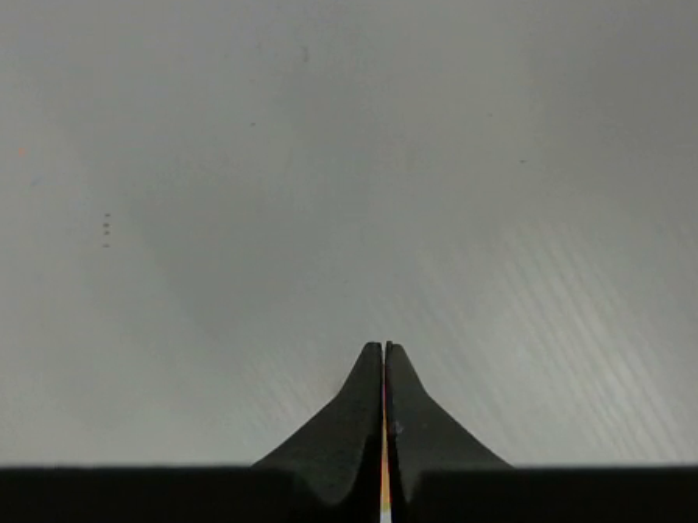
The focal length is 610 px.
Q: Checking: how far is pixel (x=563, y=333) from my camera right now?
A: Depth: 8.8 inches.
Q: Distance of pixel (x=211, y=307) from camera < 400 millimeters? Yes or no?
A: yes
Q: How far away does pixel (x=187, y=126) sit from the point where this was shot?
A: Roughly 9.6 inches.
